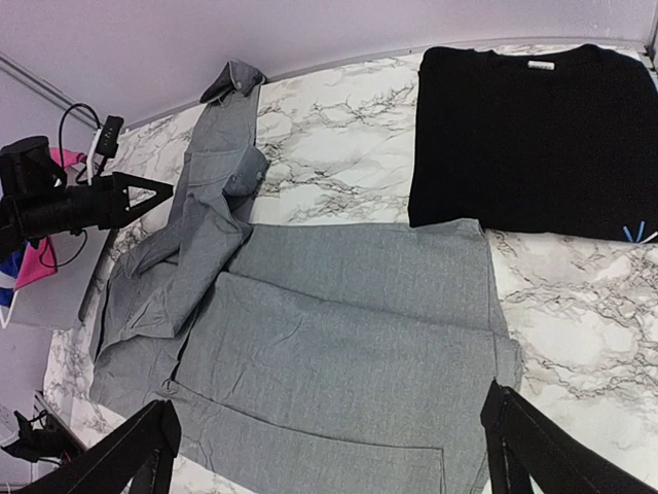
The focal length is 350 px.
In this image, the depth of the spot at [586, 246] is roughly 26.8cm.
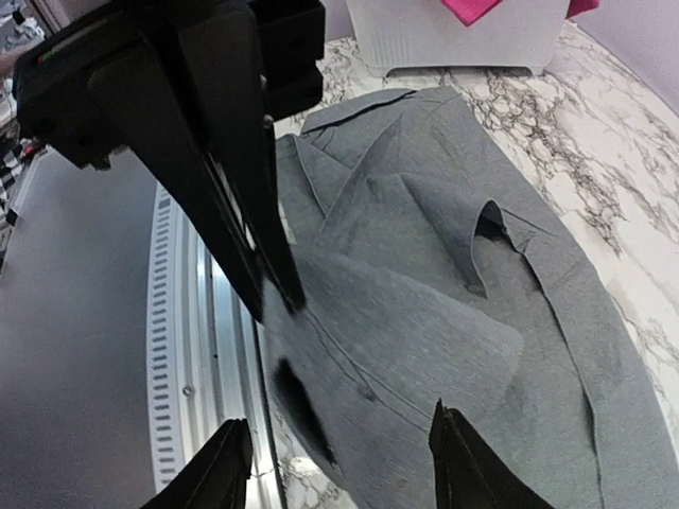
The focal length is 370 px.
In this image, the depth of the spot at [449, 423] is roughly 8.2cm.
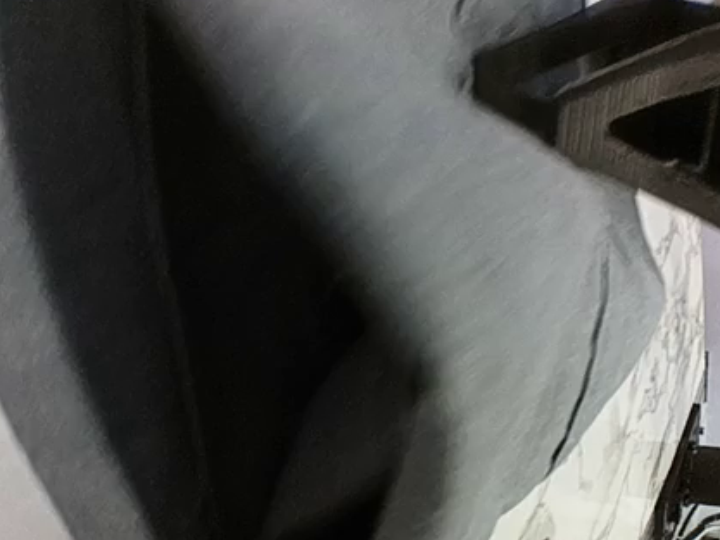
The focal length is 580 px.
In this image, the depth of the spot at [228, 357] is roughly 10.6cm.
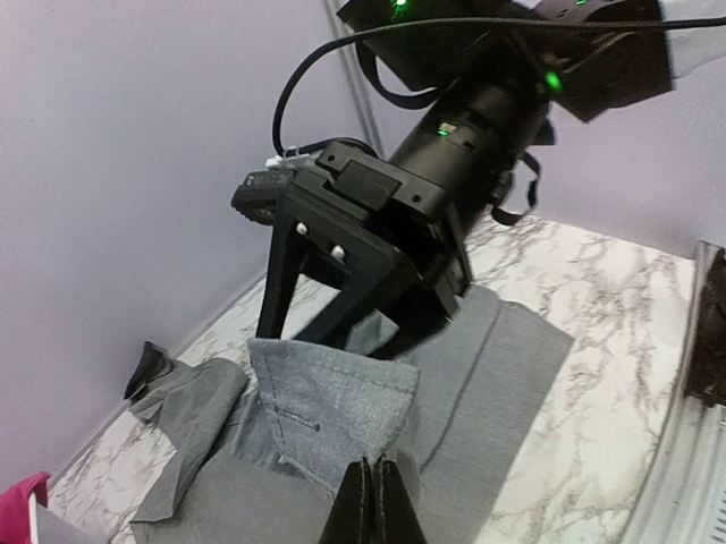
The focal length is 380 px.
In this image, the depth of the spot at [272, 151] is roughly 70.1cm.
